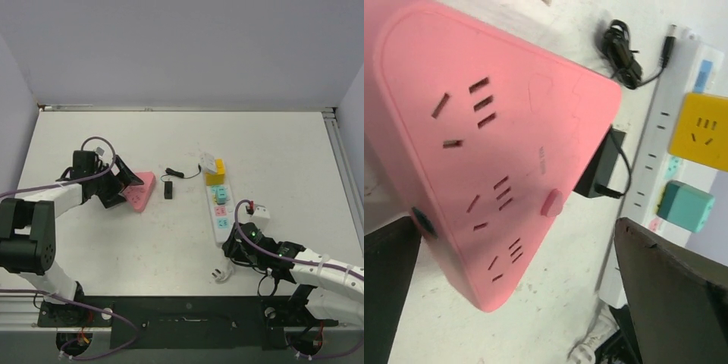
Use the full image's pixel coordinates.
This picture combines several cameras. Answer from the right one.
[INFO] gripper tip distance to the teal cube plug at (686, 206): 0.258 meters.
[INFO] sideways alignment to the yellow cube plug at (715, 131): Right: 0.172 meters.
